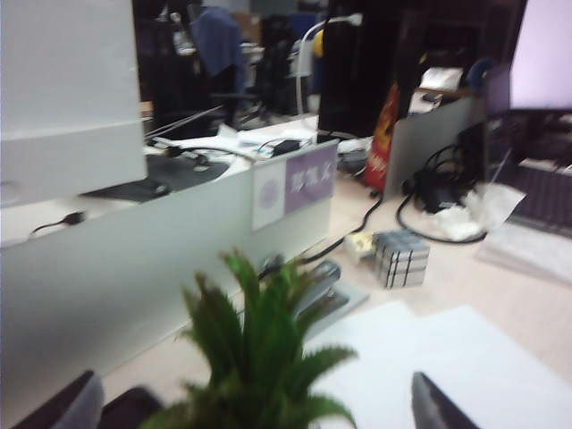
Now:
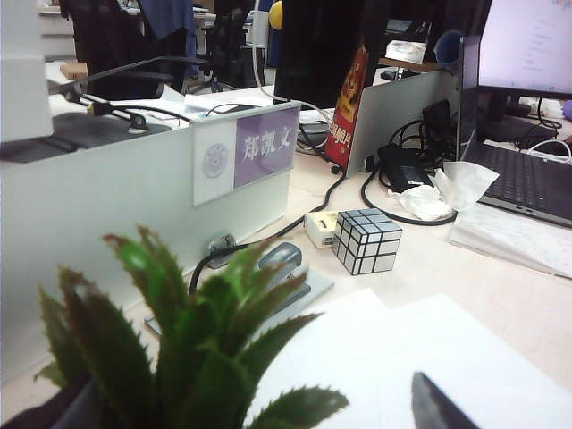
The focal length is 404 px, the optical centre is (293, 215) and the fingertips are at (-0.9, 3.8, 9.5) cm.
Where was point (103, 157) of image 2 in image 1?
[188, 196]
